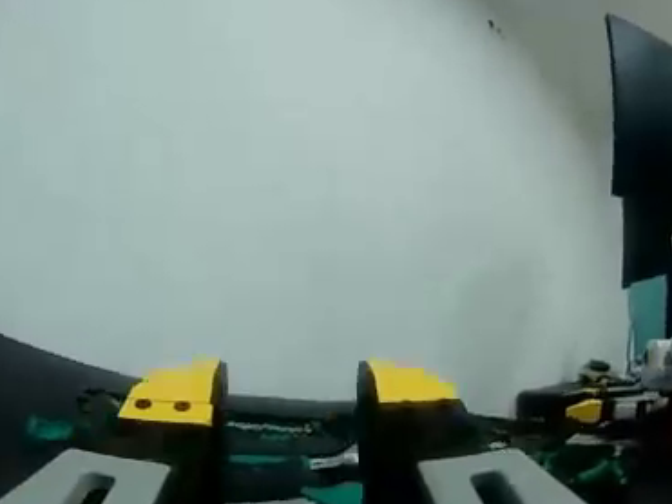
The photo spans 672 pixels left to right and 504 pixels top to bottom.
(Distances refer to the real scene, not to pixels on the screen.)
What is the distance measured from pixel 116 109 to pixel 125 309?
342 millimetres

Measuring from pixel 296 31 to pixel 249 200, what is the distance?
0.430 m

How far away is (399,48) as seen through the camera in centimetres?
100.3

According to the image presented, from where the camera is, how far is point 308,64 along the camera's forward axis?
802mm

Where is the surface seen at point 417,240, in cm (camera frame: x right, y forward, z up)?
(20.9, 97.3, 2.7)

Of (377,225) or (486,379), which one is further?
(486,379)

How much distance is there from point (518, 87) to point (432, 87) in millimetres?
720

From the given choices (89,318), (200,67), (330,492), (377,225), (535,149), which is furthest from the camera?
(535,149)

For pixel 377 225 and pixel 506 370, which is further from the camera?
pixel 506 370

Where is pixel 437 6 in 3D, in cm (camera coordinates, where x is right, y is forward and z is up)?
(40.6, 117.3, 87.8)

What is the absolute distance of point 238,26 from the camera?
2.285 feet

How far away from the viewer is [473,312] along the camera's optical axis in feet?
3.645

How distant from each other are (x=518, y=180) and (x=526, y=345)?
0.632 metres

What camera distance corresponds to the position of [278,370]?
0.717 m

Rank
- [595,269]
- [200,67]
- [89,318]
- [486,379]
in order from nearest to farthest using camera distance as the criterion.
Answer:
[89,318]
[200,67]
[486,379]
[595,269]

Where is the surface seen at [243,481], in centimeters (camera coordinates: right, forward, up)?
(-5.3, 21.0, -14.9)

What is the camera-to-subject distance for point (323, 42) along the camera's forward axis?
32.80 inches

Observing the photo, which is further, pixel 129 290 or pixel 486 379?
pixel 486 379

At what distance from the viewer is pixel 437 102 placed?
3.542 feet

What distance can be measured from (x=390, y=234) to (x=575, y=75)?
1.832m

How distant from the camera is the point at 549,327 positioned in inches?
58.66

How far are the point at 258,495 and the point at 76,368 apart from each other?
0.410 meters

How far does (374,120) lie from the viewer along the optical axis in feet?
2.984
